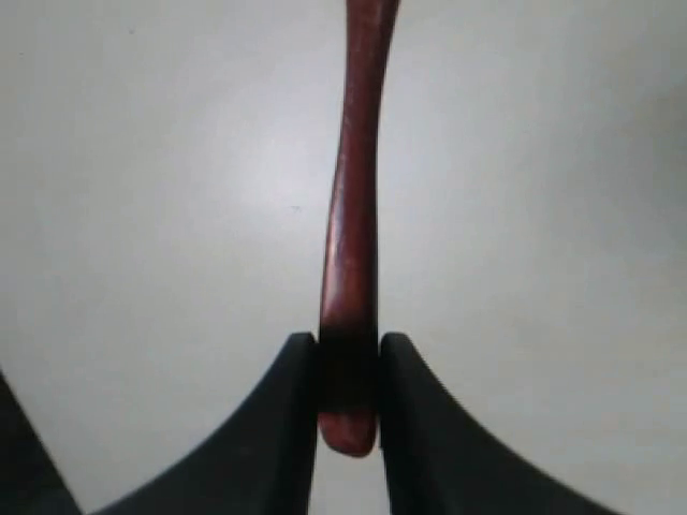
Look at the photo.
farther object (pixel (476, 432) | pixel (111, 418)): pixel (111, 418)
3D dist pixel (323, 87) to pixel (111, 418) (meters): 0.294
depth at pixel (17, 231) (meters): 0.354
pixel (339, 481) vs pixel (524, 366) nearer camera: pixel (524, 366)
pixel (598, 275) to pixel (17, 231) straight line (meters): 0.348
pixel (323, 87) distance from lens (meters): 0.218
